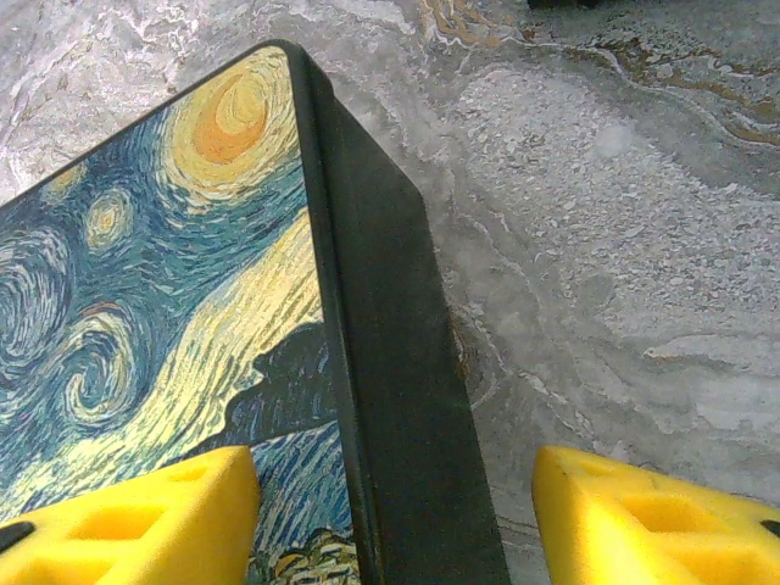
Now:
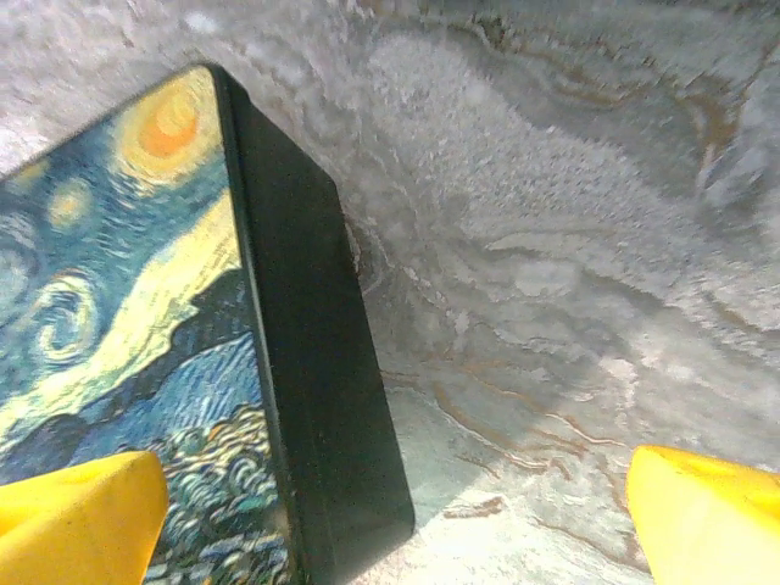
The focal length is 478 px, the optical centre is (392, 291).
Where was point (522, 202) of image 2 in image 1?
[696, 291]
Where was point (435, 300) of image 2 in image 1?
[575, 424]
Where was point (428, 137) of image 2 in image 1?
[548, 198]
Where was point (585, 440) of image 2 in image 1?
out of view
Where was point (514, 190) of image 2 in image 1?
[683, 273]
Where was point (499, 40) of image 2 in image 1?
[639, 69]
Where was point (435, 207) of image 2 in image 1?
[565, 294]
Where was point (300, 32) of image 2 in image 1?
[368, 68]
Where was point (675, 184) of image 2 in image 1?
out of view
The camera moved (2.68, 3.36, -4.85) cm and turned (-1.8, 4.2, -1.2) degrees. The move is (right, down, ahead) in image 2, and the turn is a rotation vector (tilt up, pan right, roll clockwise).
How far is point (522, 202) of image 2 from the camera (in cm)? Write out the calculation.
Same point in image 1: (696, 291)
Lens distortion: small
With the camera's turn undone = (696, 291) rotated by (1.8, -4.2, 1.2) degrees = (649, 282)
Shift in x = 649 - 522 = 127 px
Pixels from centre = 649 - 392 = 257 px
Depth = (focal length * move right - pixels from centre * move ahead) / shift = (478 * 2.68 - 257 * (-4.85)) / 127 = (1281.04 - (-1246.45)) / 127 = 2527.49 / 127 = 19.9 cm
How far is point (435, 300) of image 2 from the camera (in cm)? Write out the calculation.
Same point in image 1: (575, 424)
Lens distortion: small
With the camera's turn undone = (575, 424) rotated by (1.8, -4.2, 1.2) degrees = (532, 408)
Shift in y = 408 - 300 = 108 px
Pixels from centre = 408 - 291 = 117 px
Depth = (focal length * move down - pixels from centre * move ahead) / shift = (478 * 3.36 - 117 * (-4.85)) / 108 = (1606.08 - (-567.45)) / 108 = 2173.53 / 108 = 20.1 cm
